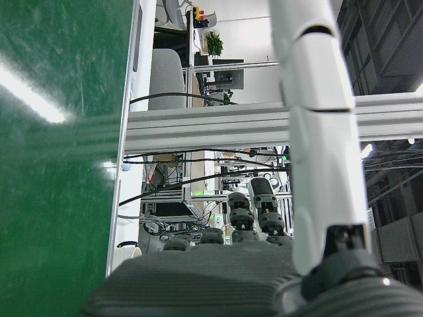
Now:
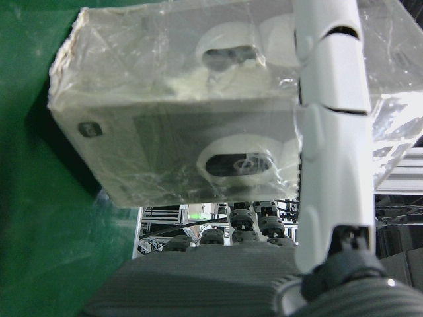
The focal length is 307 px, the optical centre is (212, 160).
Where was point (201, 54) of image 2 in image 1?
out of view
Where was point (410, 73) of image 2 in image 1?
out of view
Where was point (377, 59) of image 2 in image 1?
out of view
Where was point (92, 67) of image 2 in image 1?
out of view
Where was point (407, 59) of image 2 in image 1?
out of view
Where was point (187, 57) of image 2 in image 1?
out of view
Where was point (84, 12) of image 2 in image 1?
out of view
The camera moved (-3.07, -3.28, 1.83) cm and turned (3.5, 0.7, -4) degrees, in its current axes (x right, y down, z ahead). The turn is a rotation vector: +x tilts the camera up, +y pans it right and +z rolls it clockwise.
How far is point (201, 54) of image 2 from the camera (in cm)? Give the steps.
Match in image 1: out of view, so can't triangulate
Estimated depth: about 11.1 cm
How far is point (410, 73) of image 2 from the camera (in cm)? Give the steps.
Match in image 1: out of view, so can't triangulate
Estimated depth: about 10.5 cm
